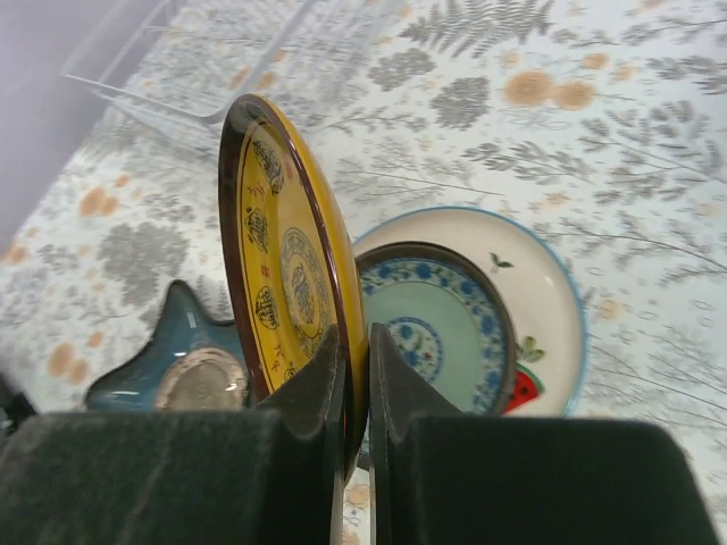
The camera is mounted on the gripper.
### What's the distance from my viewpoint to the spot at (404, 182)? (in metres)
Estimated at 0.412m.

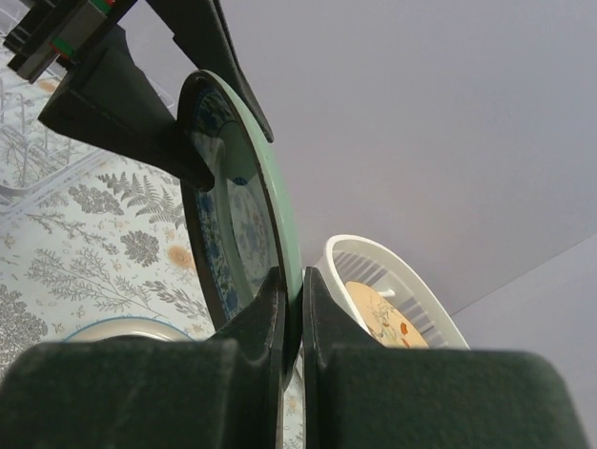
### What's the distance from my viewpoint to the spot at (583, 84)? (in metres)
Estimated at 0.577m.

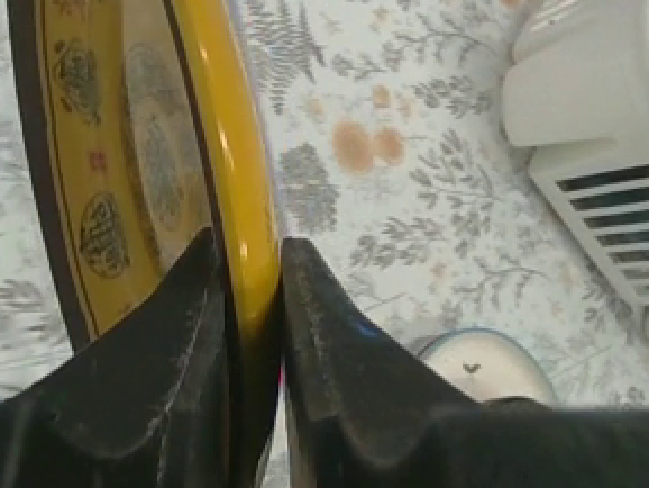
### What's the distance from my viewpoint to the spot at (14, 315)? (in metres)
Estimated at 0.436m.

